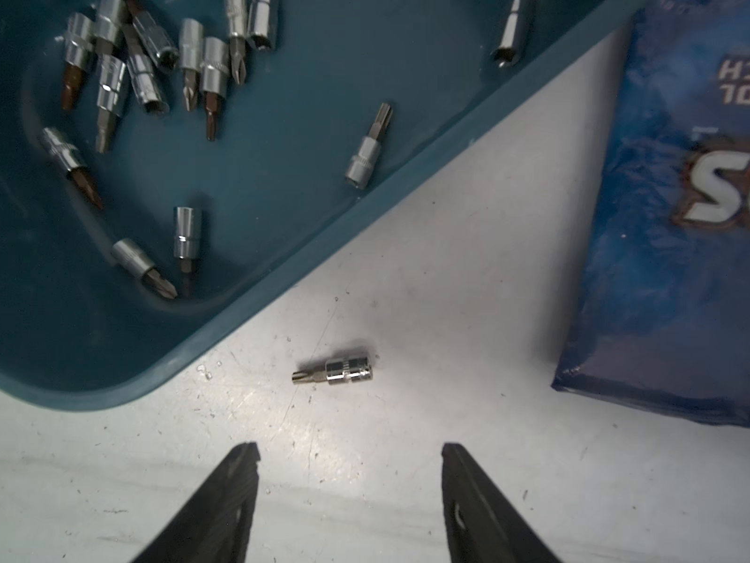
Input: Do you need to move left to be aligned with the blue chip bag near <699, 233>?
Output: no
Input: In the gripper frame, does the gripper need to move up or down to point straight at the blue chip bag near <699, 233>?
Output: up
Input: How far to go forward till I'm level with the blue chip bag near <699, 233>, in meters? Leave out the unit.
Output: 0.048
